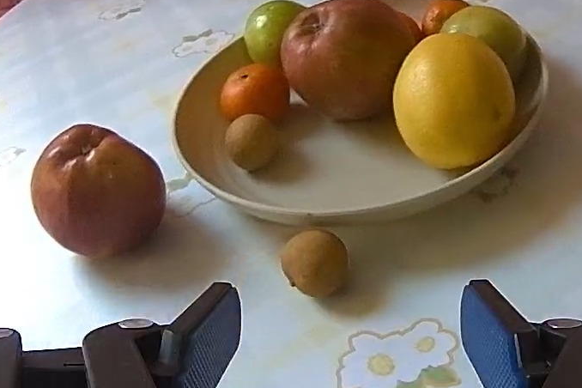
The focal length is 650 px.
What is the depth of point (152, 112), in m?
0.395
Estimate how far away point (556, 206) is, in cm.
27.4
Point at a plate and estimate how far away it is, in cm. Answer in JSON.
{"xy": [334, 172], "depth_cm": 31.1}
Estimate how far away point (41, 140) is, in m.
0.393
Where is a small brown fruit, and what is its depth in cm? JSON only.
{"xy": [315, 254], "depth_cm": 25.1}
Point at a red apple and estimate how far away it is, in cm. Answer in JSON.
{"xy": [95, 188], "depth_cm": 26.7}
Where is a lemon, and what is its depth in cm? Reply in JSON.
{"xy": [453, 91], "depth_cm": 27.0}
